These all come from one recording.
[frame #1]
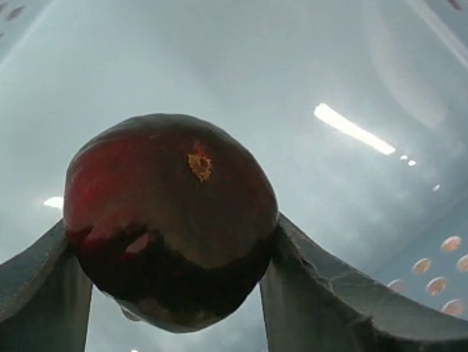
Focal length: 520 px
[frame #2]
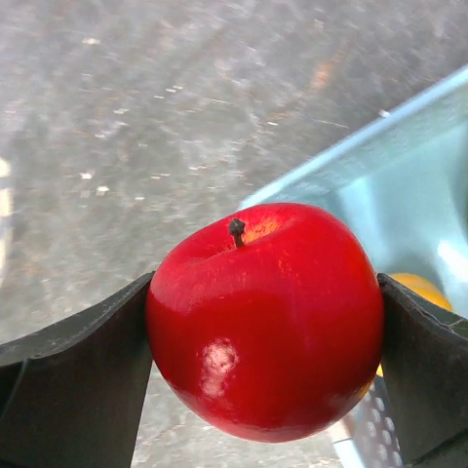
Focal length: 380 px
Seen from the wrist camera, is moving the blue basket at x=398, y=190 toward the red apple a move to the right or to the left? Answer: left
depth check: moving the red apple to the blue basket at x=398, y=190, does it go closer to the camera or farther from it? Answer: farther
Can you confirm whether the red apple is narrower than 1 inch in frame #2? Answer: no
